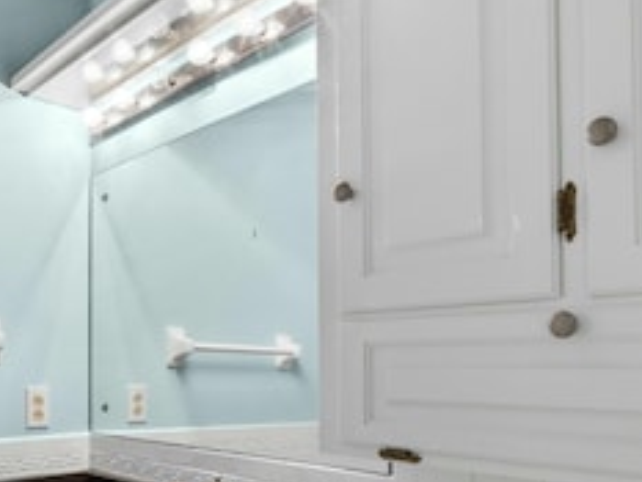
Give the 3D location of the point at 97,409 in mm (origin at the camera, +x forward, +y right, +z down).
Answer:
(1958, -660, 494)

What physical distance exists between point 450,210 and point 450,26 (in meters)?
0.24

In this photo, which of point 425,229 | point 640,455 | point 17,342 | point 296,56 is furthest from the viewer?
point 17,342

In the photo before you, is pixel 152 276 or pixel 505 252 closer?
pixel 505 252

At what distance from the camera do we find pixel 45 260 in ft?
6.41

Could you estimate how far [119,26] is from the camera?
1.66 metres

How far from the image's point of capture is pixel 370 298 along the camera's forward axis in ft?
3.42

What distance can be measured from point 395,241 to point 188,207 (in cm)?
93

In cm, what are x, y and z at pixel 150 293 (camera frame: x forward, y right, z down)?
(190, -48, 15)

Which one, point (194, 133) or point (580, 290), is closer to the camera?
point (580, 290)

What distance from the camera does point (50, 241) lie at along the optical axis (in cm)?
197

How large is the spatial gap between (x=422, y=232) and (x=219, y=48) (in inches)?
36.0

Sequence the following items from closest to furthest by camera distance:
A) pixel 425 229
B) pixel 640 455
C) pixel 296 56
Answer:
pixel 640 455, pixel 425 229, pixel 296 56

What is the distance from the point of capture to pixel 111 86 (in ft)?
6.41

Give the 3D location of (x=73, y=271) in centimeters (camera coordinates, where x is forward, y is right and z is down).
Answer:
(201, -74, 9)

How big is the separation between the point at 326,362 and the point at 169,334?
0.83 m

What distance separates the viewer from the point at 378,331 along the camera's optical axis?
1.03 metres

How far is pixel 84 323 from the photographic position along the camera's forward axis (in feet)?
6.62

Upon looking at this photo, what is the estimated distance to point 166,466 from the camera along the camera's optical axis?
1691 millimetres

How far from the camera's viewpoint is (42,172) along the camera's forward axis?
1982 mm

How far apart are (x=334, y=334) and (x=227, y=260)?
2.18 ft

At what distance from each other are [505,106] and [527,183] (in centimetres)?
10

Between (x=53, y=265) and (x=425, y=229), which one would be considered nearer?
(x=425, y=229)
